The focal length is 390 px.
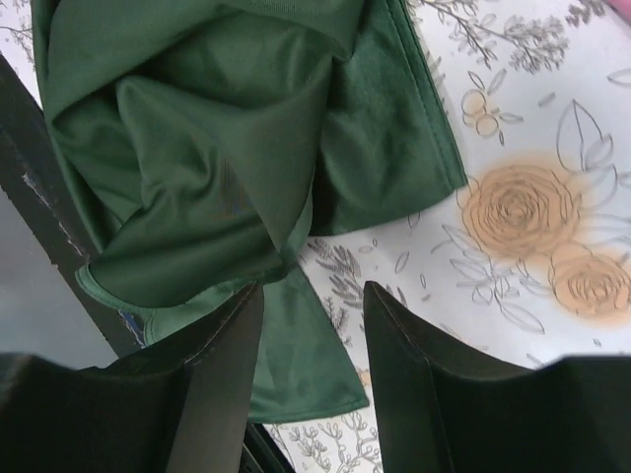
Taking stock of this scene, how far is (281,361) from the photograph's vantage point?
261mm

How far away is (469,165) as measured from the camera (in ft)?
0.533

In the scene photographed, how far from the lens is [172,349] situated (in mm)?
83

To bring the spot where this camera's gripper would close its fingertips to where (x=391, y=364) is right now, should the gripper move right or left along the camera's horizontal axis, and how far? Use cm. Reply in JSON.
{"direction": "right", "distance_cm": 2.0}

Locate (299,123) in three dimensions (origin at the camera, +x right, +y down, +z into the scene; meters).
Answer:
(-0.007, -0.049, 0.163)

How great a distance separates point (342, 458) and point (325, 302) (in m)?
0.122

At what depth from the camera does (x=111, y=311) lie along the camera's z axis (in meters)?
0.351

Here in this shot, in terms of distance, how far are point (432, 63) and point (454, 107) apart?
2.0 cm

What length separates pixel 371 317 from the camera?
0.436 feet

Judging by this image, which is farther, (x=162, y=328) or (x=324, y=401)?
(x=162, y=328)

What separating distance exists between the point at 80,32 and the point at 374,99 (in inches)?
5.29

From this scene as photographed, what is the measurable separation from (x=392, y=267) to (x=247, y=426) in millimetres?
199

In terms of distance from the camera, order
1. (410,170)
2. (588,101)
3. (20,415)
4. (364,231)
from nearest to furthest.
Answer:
(20,415), (588,101), (410,170), (364,231)

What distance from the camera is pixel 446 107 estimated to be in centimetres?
16.0

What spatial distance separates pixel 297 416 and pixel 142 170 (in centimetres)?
19.1

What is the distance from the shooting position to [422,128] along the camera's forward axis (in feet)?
0.539

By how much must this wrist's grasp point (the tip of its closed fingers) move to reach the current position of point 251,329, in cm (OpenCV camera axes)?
(-1.9, 1.0, -2.4)

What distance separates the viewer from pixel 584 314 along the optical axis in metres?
0.160

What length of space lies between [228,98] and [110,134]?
0.074 meters

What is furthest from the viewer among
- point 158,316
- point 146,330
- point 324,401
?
point 146,330

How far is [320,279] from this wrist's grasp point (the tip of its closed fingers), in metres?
0.072

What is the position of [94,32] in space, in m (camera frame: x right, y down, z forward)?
(-0.097, -0.091, 0.167)

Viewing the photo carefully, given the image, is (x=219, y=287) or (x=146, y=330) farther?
(x=146, y=330)

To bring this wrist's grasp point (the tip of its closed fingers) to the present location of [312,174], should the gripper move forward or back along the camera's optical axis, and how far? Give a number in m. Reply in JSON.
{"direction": "forward", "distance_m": 0.028}

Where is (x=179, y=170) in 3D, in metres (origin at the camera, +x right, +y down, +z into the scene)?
(-0.073, -0.038, 0.208)

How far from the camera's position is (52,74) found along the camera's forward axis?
0.185 metres

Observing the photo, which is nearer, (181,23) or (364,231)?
(181,23)
